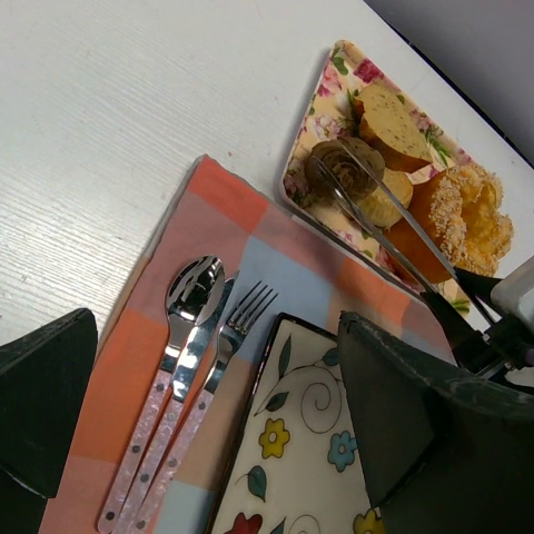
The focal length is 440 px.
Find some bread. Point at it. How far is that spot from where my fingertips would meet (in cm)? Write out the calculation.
Where the fingertips would meet: pixel (215, 320), depth: about 14.9 cm
Bread: pixel (386, 128), depth: about 43.8 cm
Ahead = object depth - fingertip depth = 43.8 - 14.9 = 28.9 cm
Right of the fingertips: about 16.2 cm
Down from the fingertips: about -16.1 cm
Straight-line distance = sqrt(ahead^2 + right^2 + down^2) = sqrt(28.9^2 + 16.2^2 + (-16.1)^2) = 36.8 cm
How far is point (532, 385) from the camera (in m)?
0.258
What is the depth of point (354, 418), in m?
0.130
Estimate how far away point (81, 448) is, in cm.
29.9
